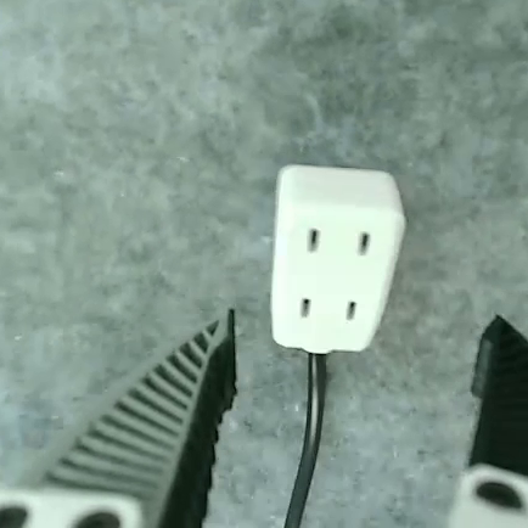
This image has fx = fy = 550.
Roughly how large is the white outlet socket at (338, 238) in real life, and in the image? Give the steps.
Real size ≈ 4.9 cm
Edge pixels: (332, 350), (343, 168)
Size in pixels = √((343 − 332)² + (350 − 168)²) = 182 px
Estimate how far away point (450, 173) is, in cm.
15.0
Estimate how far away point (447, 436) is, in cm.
18.9
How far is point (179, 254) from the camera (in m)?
0.16
